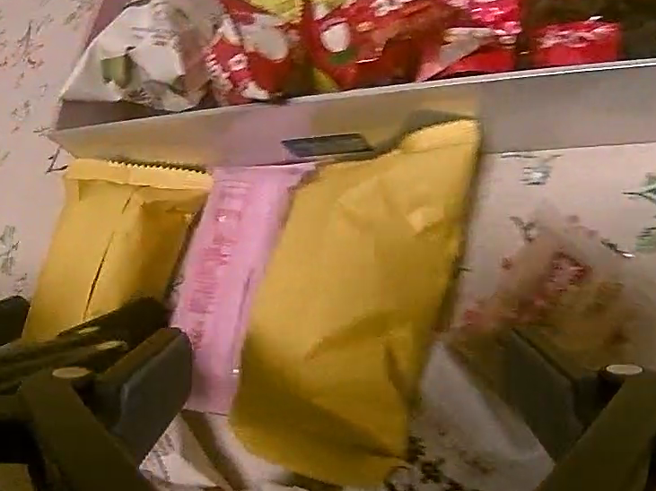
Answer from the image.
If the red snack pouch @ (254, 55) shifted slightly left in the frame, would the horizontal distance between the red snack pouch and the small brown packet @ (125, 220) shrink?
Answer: yes
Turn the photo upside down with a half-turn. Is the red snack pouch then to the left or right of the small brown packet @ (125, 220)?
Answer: left
